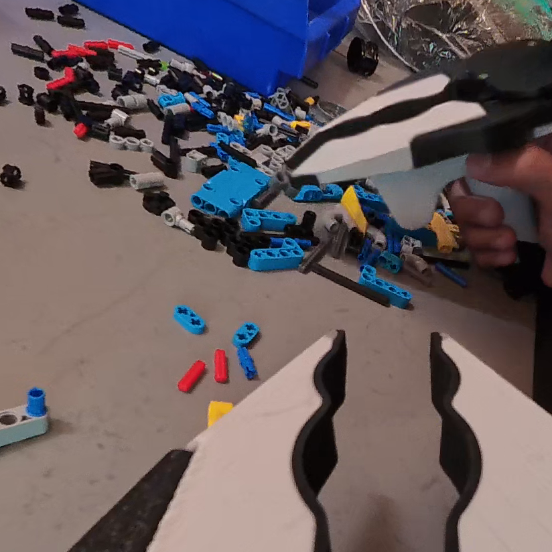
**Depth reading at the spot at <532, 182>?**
281mm

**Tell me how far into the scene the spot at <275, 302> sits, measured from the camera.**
280mm

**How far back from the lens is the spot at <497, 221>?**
313mm

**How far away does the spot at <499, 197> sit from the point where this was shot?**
312mm

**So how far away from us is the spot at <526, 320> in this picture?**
338mm

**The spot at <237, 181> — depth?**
345mm

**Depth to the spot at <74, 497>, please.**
178mm

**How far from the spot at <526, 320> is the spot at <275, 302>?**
176mm

